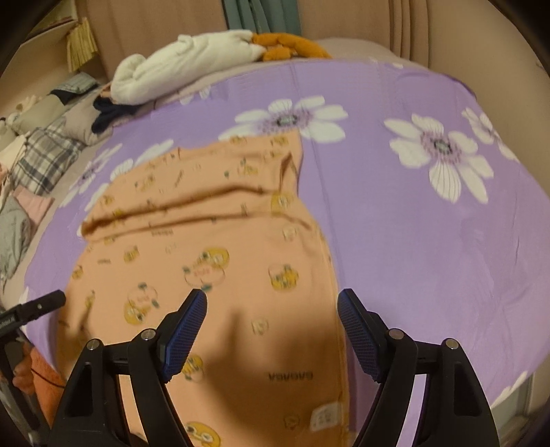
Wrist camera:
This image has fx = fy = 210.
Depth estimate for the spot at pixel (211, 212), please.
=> 0.232 m
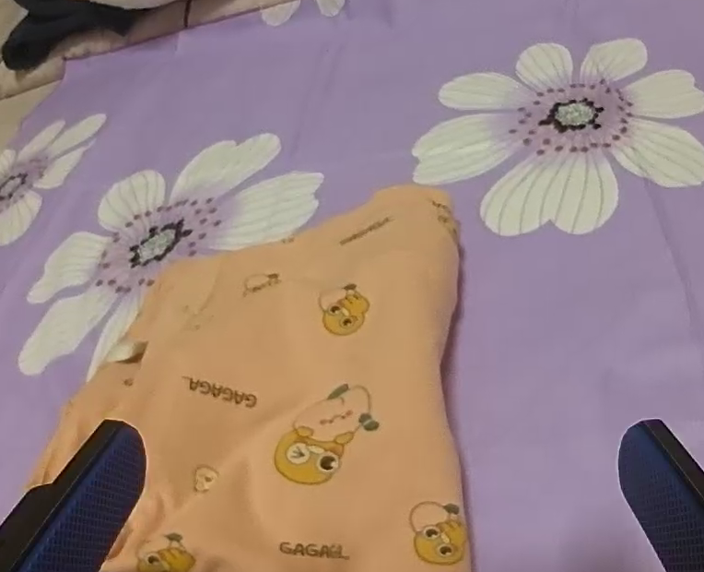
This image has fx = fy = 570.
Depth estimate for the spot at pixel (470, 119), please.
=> 0.433 m
